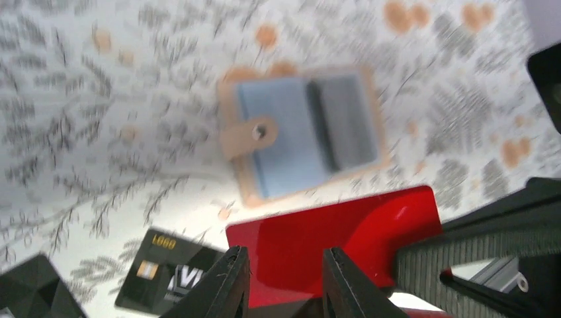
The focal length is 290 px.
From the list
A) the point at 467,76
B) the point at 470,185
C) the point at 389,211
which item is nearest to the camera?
the point at 389,211

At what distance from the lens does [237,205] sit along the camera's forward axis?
0.742 feet

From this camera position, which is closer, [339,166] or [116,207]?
[116,207]

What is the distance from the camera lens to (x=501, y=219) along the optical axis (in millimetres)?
104

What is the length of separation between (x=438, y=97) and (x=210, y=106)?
27.6 cm

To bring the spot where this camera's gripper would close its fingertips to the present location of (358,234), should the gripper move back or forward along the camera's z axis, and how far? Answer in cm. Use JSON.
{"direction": "forward", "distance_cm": 2.0}

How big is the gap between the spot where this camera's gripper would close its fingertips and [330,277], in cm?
2.0

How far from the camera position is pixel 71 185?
7.16 inches

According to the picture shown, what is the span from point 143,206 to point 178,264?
48 mm

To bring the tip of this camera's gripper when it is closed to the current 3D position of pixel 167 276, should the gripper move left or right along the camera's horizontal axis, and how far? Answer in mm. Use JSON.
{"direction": "left", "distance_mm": 82}

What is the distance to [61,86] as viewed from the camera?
0.18 m

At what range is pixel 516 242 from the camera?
94 millimetres

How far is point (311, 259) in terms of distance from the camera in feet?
0.39

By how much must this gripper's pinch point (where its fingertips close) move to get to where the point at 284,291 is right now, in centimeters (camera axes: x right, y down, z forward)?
(-0.1, 2.1, 2.3)

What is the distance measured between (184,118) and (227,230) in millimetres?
121

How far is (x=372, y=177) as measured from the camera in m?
0.29

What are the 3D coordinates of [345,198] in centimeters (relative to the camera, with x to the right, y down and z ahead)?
(6.0, 3.8, 27.0)

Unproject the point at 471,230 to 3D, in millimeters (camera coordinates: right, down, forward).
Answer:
(70, 27, 105)

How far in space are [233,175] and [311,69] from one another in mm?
125

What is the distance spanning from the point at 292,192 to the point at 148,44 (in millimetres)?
160

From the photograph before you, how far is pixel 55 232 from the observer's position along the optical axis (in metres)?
0.18

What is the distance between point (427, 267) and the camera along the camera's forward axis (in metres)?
0.10

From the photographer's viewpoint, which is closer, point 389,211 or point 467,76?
point 389,211

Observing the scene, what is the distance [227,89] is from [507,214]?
0.645ft

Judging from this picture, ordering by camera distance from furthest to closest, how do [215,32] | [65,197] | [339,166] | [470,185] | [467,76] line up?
[467,76]
[470,185]
[339,166]
[215,32]
[65,197]

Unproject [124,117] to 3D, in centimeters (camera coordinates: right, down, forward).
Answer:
(-11.0, -2.8, 19.9)

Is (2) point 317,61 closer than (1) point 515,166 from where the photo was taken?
Yes
